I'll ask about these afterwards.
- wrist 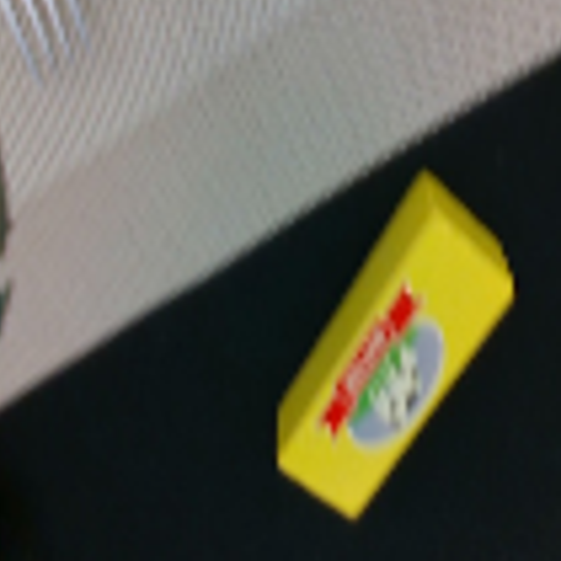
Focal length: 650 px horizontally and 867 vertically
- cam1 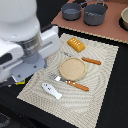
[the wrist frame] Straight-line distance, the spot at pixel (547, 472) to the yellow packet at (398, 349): 0.083 meters.
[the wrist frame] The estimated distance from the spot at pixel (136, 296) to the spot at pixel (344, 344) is 0.073 meters.
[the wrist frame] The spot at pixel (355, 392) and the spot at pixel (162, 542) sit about 0.106 meters from each other.
